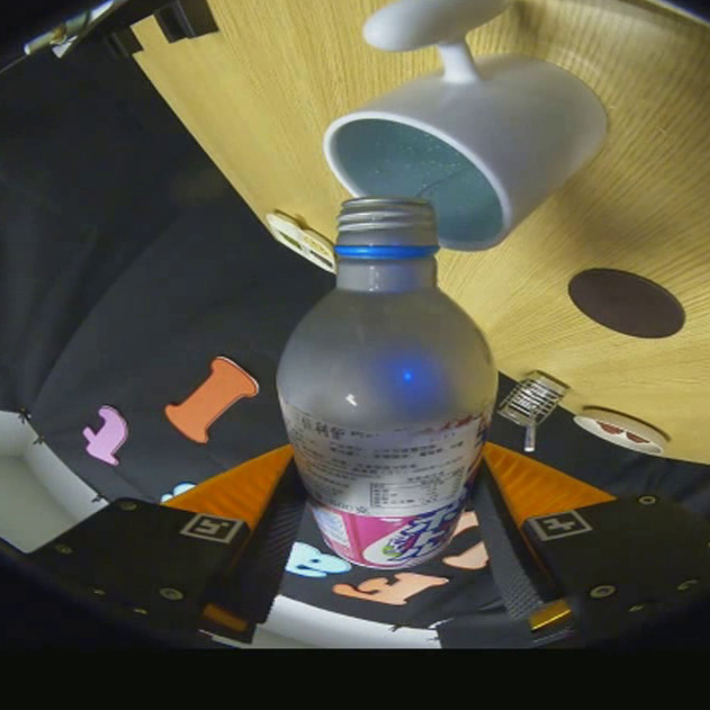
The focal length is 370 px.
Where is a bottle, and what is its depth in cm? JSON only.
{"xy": [384, 370], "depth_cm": 8.4}
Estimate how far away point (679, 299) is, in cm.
14.8
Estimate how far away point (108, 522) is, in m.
0.063
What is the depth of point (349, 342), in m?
0.088
